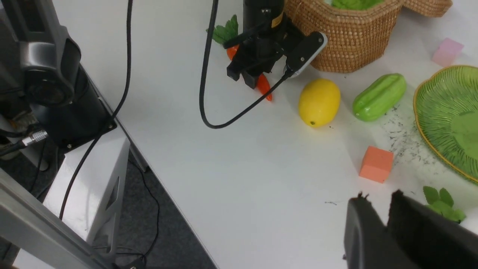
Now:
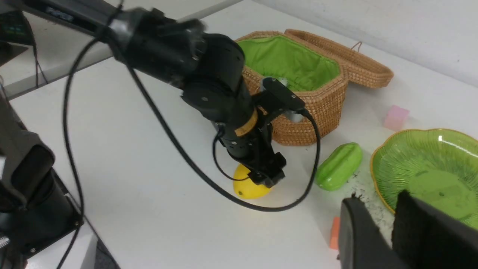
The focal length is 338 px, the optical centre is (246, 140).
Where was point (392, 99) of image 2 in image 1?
[445, 32]
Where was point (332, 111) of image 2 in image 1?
[380, 38]
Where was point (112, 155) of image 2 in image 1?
[144, 66]
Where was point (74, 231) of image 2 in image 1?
[107, 136]
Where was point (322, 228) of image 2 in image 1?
[353, 157]
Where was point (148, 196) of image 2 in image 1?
[179, 109]
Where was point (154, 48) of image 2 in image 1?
moved
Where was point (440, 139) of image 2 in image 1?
out of view
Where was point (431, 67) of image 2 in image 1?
out of view
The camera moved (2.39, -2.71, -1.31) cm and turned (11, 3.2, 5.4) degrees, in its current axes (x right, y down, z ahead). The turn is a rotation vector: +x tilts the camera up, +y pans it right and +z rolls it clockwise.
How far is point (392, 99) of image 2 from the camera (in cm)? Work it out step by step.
In image 1: (445, 32)
Lens distortion: small
Corrected for the turn = (445, 32) rotated by (-11, -3.2, -5.4) degrees = (405, 86)
Parallax in x = 405 - 392 = 13 px
Pixels from centre = 405 - 246 = 159 px
Depth = (focal length * move right - pixels from centre * move ahead) / parallax = (338 * 2.39 - 159 * (-1.31)) / 13 = (807.82 - (-208.29)) / 13 = 1016.11 / 13 = 78.2 cm
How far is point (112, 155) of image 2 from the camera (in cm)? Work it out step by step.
In image 1: (144, 66)
Lens distortion: small
Corrected for the turn = (144, 66) rotated by (-11, -3.2, -5.4) degrees = (122, 142)
Parallax in y = 142 - 155 = -13 px
Pixels from centre = 142 - 140 = 2 px
Depth = (focal length * move down - pixels from centre * move ahead) / parallax = (338 * (-2.71) - 2 * (-1.31)) / (-13) = (-915.98 - (-2.62)) / (-13) = -913.36 / (-13) = 70.3 cm
